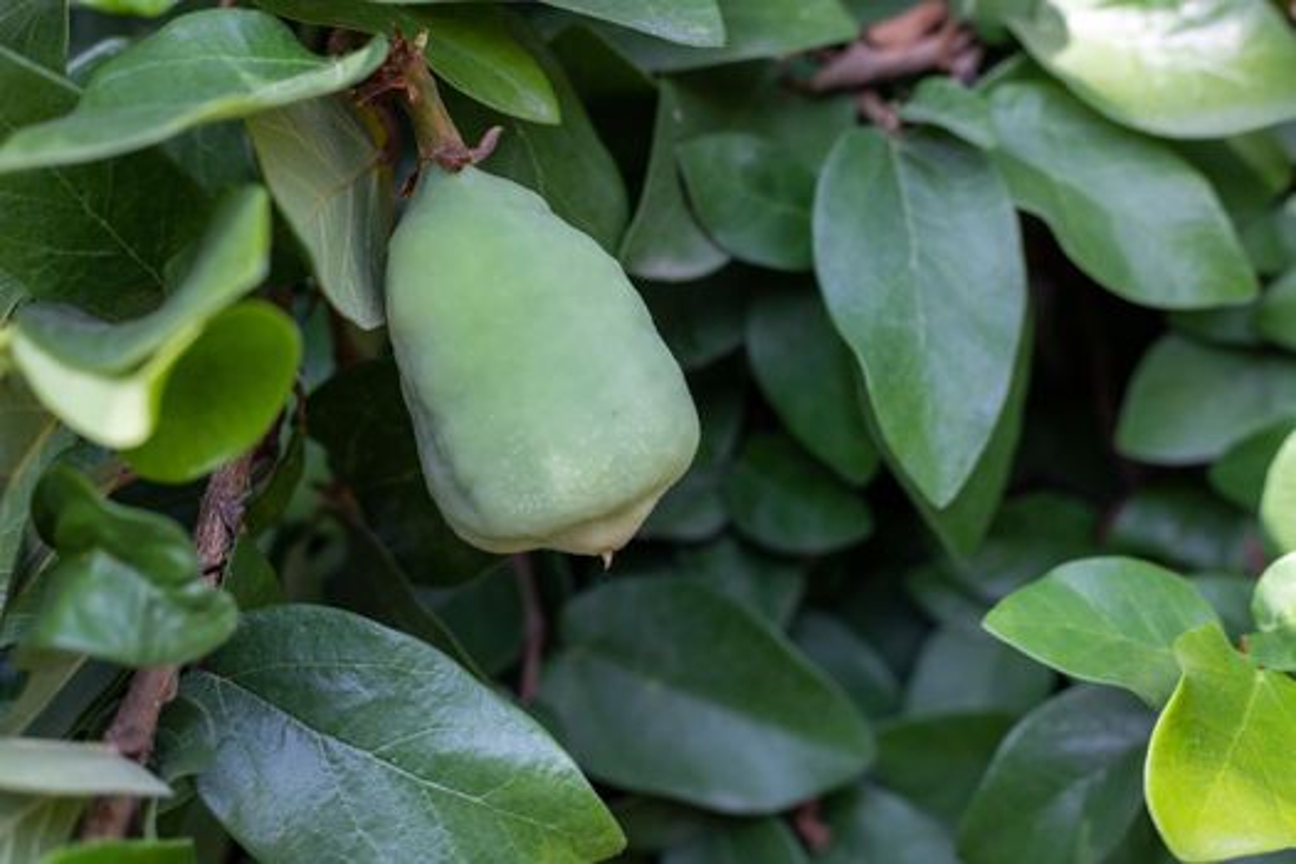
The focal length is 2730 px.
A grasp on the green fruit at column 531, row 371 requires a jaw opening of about 3.9 centimetres.
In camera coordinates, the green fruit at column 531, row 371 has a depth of 41.1 centimetres.
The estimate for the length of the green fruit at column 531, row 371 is 6.3 centimetres.
